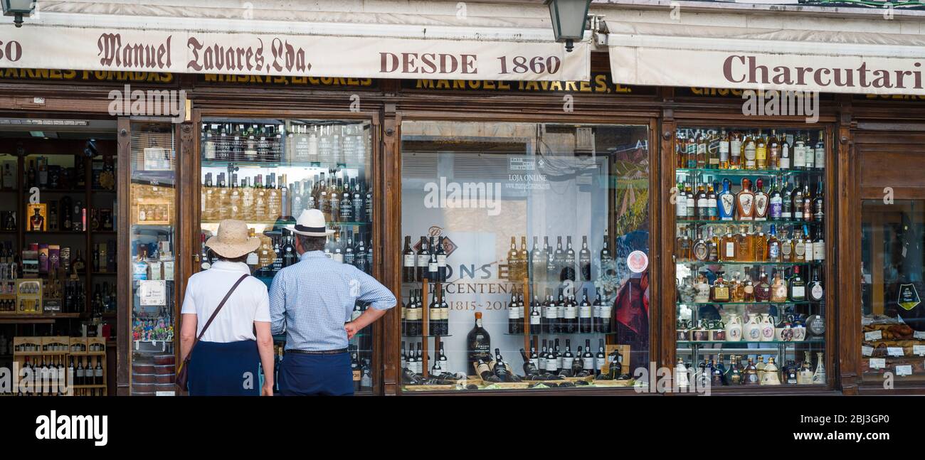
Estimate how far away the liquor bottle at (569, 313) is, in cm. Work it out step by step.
Opposite edges: (570, 295), (569, 333)
Actual size ≈ 33.4 cm
Size in the image = √((570 − 569)² + (333 − 295)²) = 38 px
Focal length ≈ 810 px
Depth = focal length × actual size ÷ size in the image = 810 × 33.4 ÷ 38 = 711.9 cm
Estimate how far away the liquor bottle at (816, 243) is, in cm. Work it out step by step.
Opposite edges: (817, 228), (815, 261)
Actual size ≈ 28.3 cm
Size in the image = √((817 − 815)² + (261 − 228)²) = 33 px
Depth = focal length × actual size ÷ size in the image = 810 × 28.3 ÷ 33 = 694.6 cm
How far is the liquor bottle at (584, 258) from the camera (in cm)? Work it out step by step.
Opposite edges: (584, 235), (584, 280)
Actual size ≈ 39.5 cm
Size in the image = 280 − 235 = 45 px
Depth = focal length × actual size ÷ size in the image = 810 × 39.5 ÷ 45 = 711.0 cm
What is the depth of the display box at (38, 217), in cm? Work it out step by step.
Opposite edges: (37, 203), (37, 231)
Actual size ≈ 31.8 cm
Size in the image = 231 − 203 = 28 px
Depth = focal length × actual size ÷ size in the image = 810 × 31.8 ÷ 28 = 919.9 cm
